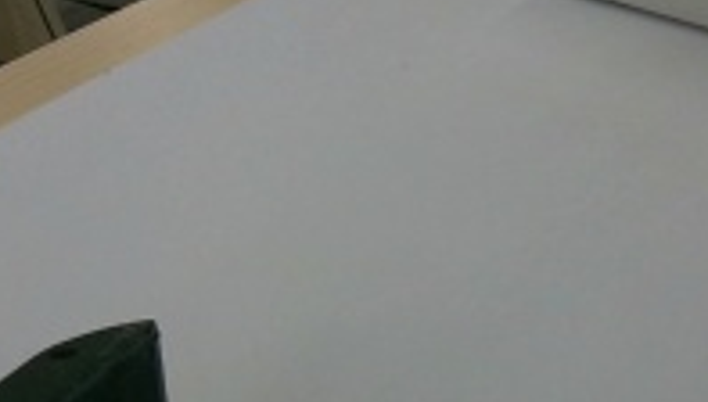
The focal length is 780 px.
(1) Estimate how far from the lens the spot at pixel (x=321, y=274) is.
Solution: 28.2 cm
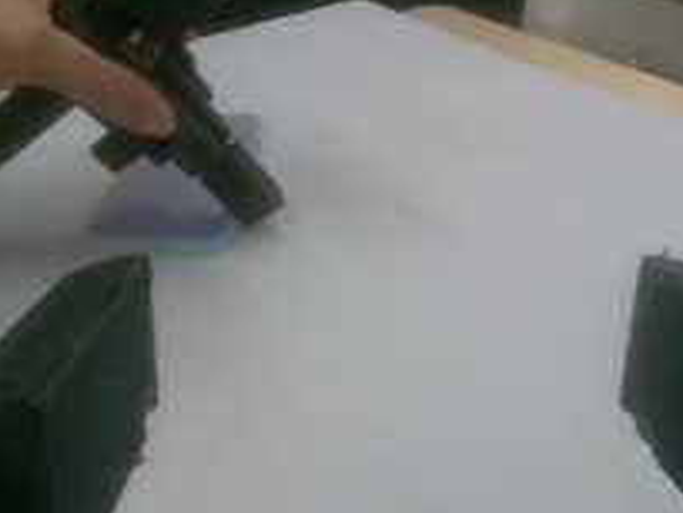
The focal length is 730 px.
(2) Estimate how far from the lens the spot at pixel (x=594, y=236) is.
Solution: 36.4 cm
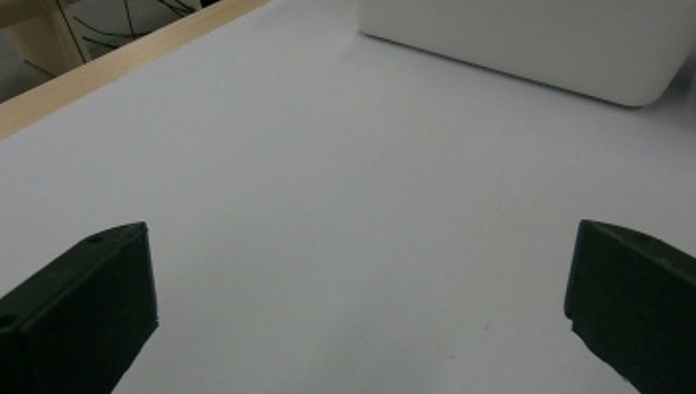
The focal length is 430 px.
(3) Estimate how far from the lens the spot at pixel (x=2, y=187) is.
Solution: 26.9 cm
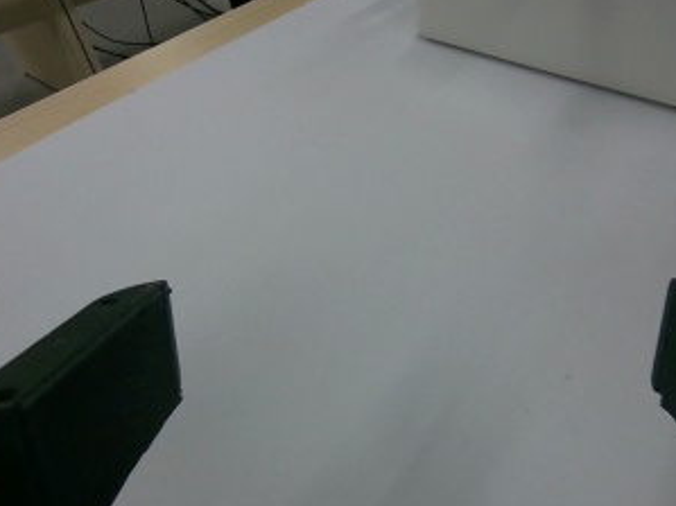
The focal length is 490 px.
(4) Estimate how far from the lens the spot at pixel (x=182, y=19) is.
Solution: 183.3 cm
